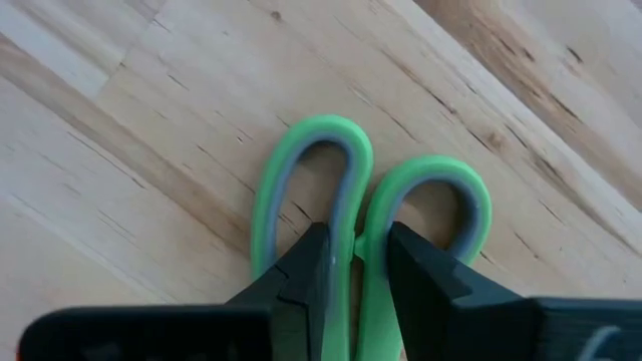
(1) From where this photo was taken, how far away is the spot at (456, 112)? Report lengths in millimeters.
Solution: 87 mm
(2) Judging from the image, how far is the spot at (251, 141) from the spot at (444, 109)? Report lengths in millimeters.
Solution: 51 mm
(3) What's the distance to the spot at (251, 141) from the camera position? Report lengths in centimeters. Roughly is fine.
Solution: 8 cm
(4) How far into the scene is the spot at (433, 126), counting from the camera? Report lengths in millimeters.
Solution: 87 mm
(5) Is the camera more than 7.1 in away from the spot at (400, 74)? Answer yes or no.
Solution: no
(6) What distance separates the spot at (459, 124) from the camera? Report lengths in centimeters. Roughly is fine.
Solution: 9 cm
